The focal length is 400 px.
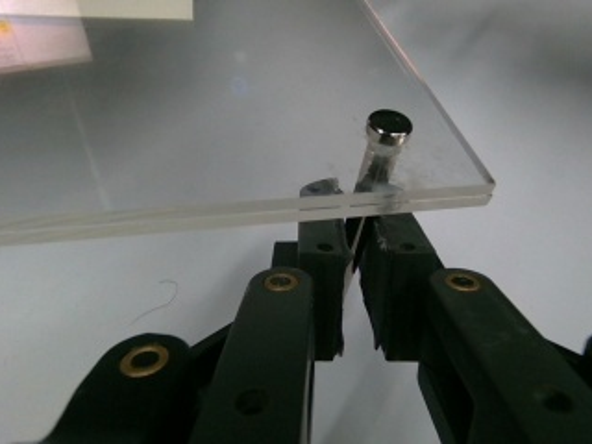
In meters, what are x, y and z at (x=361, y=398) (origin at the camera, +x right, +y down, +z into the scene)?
(0.019, 0.050, 0.113)

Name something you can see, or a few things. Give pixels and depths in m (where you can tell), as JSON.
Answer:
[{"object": "capped corner pin", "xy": [383, 150], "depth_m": 0.092}, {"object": "plate", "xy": [160, 139]}]

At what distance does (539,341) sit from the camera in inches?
2.26

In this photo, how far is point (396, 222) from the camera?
0.298 ft

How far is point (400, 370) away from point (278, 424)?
81mm

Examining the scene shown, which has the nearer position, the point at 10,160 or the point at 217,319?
the point at 217,319

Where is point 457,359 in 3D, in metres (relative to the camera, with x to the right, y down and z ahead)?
(0.025, 0.021, 0.060)

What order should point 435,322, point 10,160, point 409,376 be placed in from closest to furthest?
point 435,322
point 409,376
point 10,160

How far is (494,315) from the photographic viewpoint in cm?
6.3

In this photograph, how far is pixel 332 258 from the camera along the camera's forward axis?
0.262 feet

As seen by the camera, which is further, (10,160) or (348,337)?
(10,160)

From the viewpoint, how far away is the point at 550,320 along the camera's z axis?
133mm

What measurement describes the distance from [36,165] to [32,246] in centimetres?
3.3

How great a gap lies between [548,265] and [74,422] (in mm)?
154

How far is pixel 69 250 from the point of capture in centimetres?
12.7

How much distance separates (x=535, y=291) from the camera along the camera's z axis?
137 mm

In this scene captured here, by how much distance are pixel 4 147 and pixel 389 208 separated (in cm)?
13.6

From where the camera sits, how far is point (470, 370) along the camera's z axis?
56 mm
